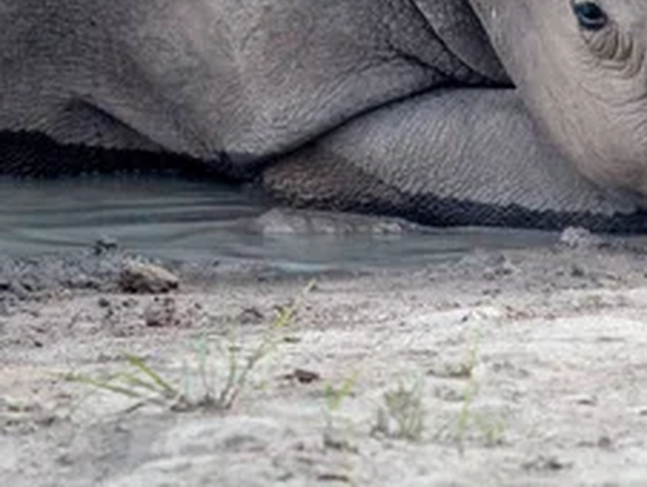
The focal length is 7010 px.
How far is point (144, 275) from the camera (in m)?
11.672
